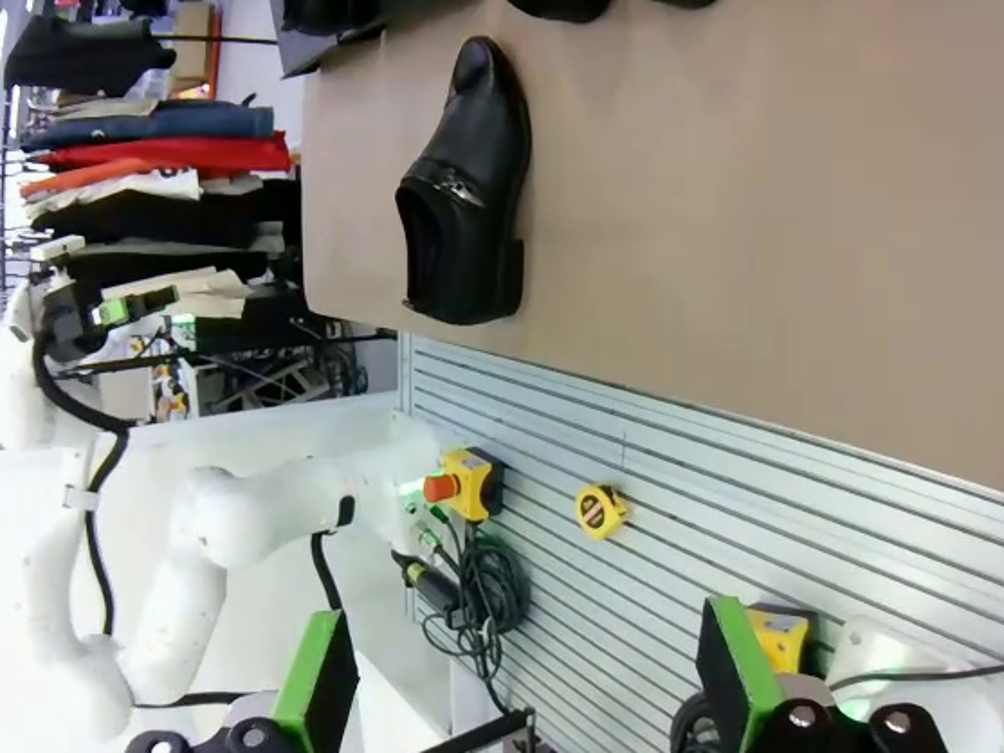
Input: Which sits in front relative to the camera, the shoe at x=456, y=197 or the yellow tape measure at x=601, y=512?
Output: shoe
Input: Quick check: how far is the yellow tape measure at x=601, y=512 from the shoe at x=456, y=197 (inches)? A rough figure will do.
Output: 15
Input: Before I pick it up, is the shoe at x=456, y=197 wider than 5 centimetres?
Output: Yep
